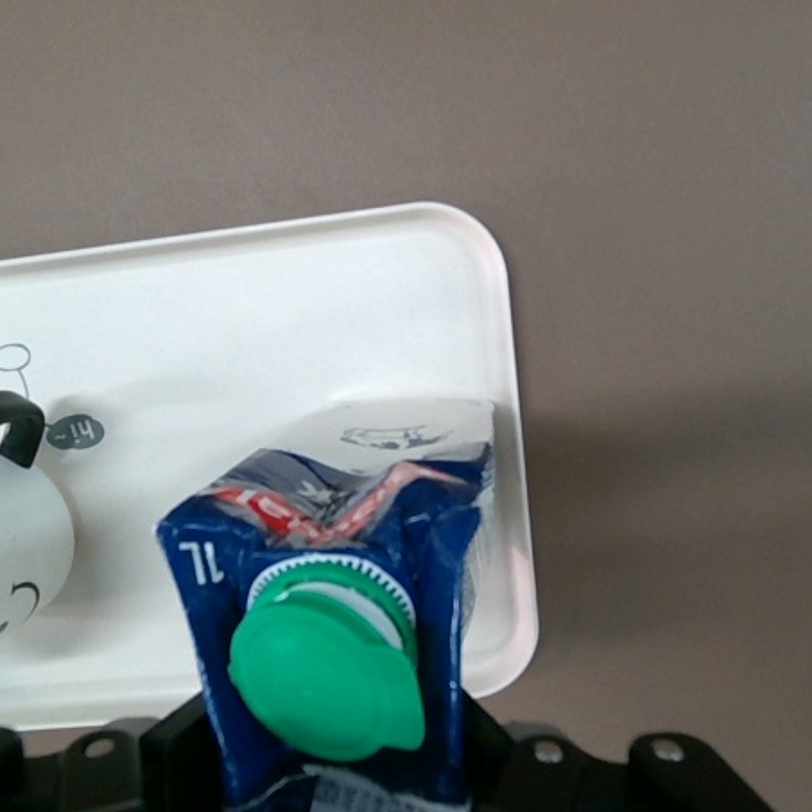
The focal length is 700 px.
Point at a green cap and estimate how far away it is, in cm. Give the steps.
Location: (323, 680)
Edges: (312, 561), (333, 759)
Size in pixels = sqrt((333 - 312)^2 + (759 - 561)^2) = 199 px
True size: about 3.1 cm
Depth = focal length * true size / size in pixels = 700 * 3.1 / 199 = 10.9 cm
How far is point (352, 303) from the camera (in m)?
0.300
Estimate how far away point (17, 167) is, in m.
0.306
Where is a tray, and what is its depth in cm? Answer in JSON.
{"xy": [167, 354], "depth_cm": 31.2}
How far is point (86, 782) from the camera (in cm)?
10.3
